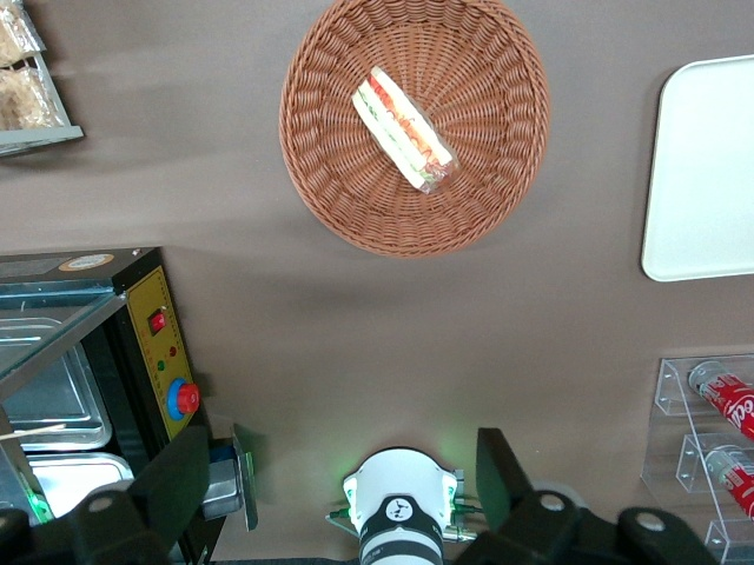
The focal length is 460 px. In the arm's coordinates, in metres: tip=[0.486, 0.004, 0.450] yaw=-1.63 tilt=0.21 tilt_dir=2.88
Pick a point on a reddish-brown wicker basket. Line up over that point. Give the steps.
Reddish-brown wicker basket: at (343, 200)
Going straight down, the gripper lands at: (382, 202)
Gap right in the picture ≈ -0.048 m
Gap up in the picture ≈ 0.004 m
Picture right, in the arm's axes = (cos(yaw), sin(yaw)) = (cos(-1.63), sin(-1.63)) = (-0.059, -0.998)
Picture up, in the arm's axes = (-sin(yaw), cos(yaw)) = (0.998, -0.059)
Move = gap right * picture right + gap up * picture up = -0.048 * (-0.059, -0.998) + 0.004 * (0.998, -0.059) = (0.007, 0.048) m
Target = tip + move = (0.486, 0.004) + (0.007, 0.048) = (0.493, 0.052) m
Distance to move = sqrt(0.007^2 + 0.048^2) = 0.049 m
Lined up to begin with (within 0.02 m)? 0.049 >= 0.02, so no
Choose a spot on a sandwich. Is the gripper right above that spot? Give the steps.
Sandwich: at (403, 131)
Going straight down, the gripper lands at: (382, 202)
Gap right in the picture ≈ 0.024 m
Gap up in the picture ≈ 0.089 m
Picture right, in the arm's axes = (cos(yaw), sin(yaw)) = (cos(-1.63), sin(-1.63)) = (-0.059, -0.998)
Picture up, in the arm's axes = (-sin(yaw), cos(yaw)) = (0.998, -0.059)
Move = gap right * picture right + gap up * picture up = 0.024 * (-0.059, -0.998) + 0.089 * (0.998, -0.059) = (0.087, -0.029) m
Target = tip + move = (0.486, 0.004) + (0.087, -0.029) = (0.573, -0.025) m
Distance to move = sqrt(0.087^2 + (-0.029)^2) = 0.092 m
Lined up (within 0.02 m)? 0.092 >= 0.02, so no
